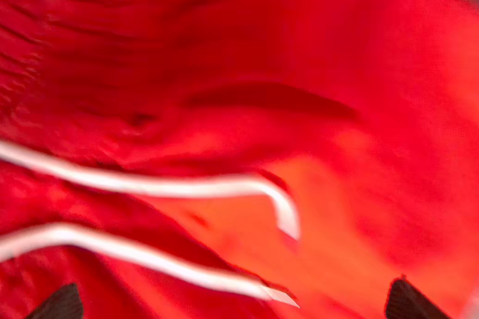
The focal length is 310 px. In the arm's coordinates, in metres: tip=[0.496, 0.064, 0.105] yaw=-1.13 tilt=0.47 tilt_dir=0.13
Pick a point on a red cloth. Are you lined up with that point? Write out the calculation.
Red cloth: at (426, 117)
Spot straight below the gripper: (210, 227)
Gap right in the picture ≈ 0.099 m
Gap up in the picture ≈ 0.051 m
Picture right, in the arm's axes = (cos(yaw), sin(yaw)) = (cos(-1.13), sin(-1.13)) = (0.427, -0.904)
Picture up, in the arm's axes = (-sin(yaw), cos(yaw)) = (0.904, 0.427)
Move = gap right · picture right + gap up · picture up = 0.099 · (0.427, -0.904) + 0.051 · (0.904, 0.427) = (0.088, -0.068) m
Target = tip + move = (0.496, 0.064) + (0.088, -0.068) = (0.584, -0.004) m
Length of the move = √(0.088² + (-0.068)²) = 0.111 m
Lined up (within 0.02 m)? 0.111 ≥ 0.02, so no
